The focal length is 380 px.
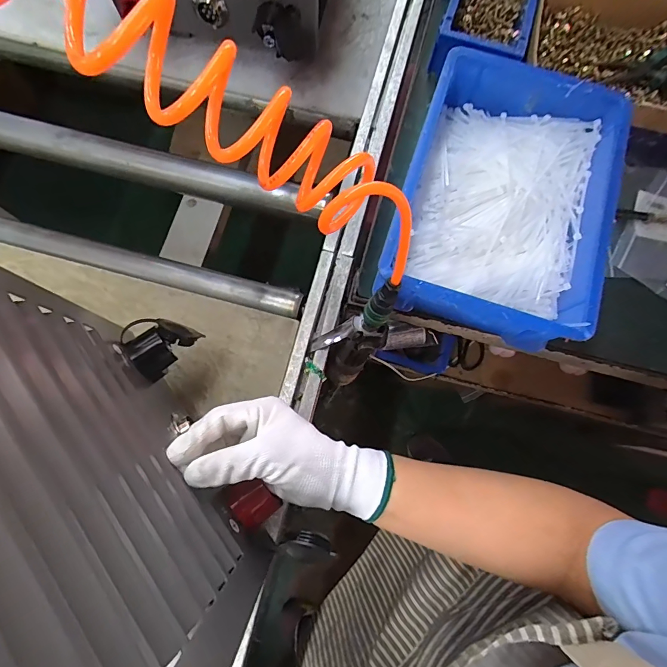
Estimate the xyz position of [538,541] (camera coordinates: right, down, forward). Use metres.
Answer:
(0.152, 0.154, 0.278)

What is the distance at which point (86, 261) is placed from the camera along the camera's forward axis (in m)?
0.46

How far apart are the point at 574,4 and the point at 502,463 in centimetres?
113.6

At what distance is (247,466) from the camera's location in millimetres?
265

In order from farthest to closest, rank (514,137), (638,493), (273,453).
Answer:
1. (638,493)
2. (514,137)
3. (273,453)

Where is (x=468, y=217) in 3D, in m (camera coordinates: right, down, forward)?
(0.146, -0.126, 0.407)

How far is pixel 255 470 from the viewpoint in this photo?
10.52 inches

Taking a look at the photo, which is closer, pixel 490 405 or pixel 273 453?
pixel 273 453

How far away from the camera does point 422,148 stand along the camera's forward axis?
39.2cm

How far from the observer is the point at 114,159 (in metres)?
0.51

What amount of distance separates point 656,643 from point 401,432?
965mm

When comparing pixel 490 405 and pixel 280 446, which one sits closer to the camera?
pixel 280 446

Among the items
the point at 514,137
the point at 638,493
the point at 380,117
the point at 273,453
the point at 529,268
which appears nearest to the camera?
the point at 273,453

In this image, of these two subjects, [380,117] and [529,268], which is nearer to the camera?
[529,268]

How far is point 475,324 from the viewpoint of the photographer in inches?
16.06

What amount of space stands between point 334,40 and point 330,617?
89.9cm

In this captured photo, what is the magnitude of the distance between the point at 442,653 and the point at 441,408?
2.774ft

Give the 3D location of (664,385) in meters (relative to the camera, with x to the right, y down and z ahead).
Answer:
(0.391, 0.061, 0.443)

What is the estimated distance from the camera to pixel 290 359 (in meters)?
0.43

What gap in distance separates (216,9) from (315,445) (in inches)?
20.63

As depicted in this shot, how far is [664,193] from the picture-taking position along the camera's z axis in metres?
0.48

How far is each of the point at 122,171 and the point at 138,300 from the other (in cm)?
21.0

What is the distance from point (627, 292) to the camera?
1.453 feet
